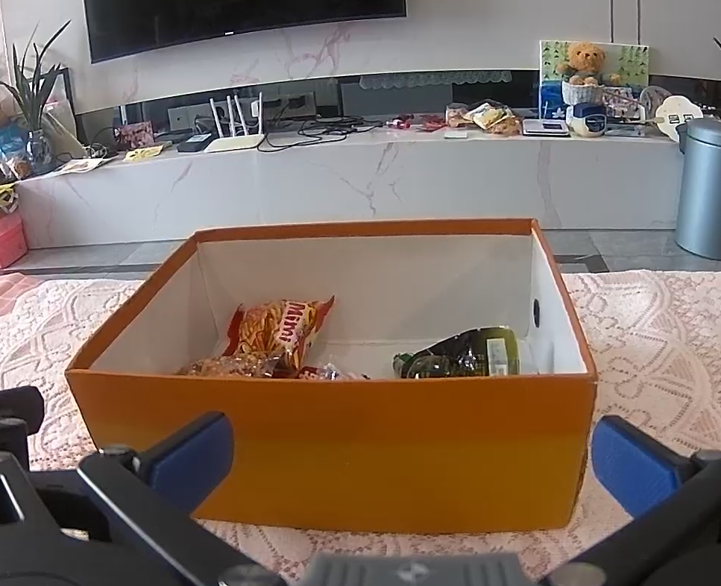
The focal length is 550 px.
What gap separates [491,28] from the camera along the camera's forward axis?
1.65 m

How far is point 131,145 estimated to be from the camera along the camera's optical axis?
2031 millimetres

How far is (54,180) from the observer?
6.095 feet

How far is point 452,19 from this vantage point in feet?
5.42

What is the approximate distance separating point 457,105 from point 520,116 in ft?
0.75

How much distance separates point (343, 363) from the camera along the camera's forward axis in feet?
1.54

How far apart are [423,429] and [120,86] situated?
212.2cm

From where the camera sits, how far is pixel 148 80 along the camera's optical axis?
191.0 cm

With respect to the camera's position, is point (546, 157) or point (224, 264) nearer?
point (224, 264)

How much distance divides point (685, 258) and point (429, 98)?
3.292ft

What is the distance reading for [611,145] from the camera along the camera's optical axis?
4.953 feet

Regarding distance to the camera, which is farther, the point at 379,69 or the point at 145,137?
the point at 145,137

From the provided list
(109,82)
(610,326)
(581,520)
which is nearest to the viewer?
(581,520)

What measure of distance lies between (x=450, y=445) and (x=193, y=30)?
1850 mm

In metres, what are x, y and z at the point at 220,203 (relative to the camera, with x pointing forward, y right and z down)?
(1.817, -0.472, -0.297)

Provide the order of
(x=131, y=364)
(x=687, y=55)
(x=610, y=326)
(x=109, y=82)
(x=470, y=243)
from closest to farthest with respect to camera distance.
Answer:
(x=131, y=364), (x=470, y=243), (x=610, y=326), (x=687, y=55), (x=109, y=82)

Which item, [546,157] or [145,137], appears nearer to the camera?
[546,157]

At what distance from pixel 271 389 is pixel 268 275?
8.54 inches

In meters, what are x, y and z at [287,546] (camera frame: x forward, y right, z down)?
(0.307, -0.046, 0.150)

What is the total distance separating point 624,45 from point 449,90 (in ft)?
2.07

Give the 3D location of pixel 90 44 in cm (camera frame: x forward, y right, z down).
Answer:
(177.1, -103.5, -91.6)

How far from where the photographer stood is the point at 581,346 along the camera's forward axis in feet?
0.88

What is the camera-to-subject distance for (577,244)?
62.22 inches
